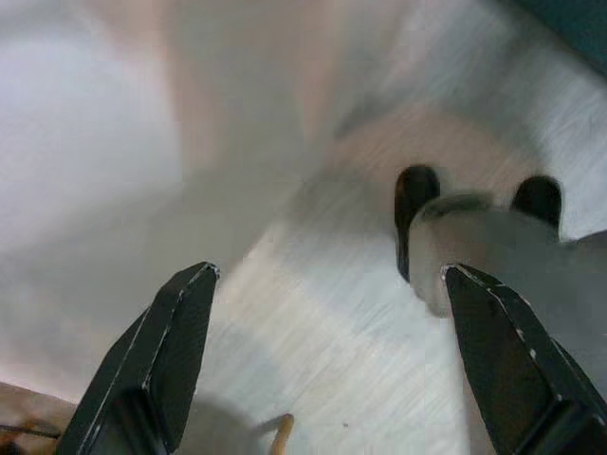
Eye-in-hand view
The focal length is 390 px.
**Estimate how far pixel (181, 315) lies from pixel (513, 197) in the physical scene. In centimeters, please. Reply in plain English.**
distance from pixel (513, 197) to pixel (181, 315) is roughly 59.7 centimeters

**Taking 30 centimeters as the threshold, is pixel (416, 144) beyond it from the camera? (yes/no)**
Yes.

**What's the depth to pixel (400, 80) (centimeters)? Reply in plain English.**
Relative to the camera, pixel (400, 80) sits at a depth of 55.2 centimeters.

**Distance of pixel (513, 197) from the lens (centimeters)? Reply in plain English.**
In camera coordinates, pixel (513, 197) has a depth of 57.3 centimeters.

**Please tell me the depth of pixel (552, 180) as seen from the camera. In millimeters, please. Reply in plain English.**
From the lens, pixel (552, 180) is about 558 millimeters away.

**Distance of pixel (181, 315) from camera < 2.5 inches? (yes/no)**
No.

